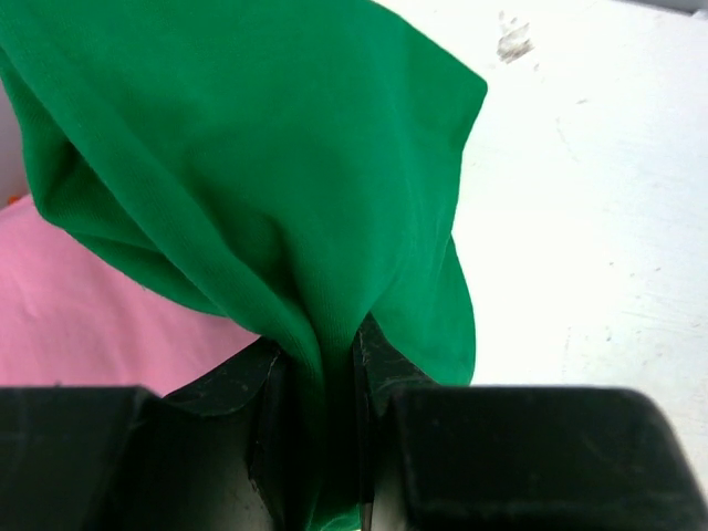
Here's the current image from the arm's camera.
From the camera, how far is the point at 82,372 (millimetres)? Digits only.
246
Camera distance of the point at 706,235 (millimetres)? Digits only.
340
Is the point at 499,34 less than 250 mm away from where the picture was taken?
No
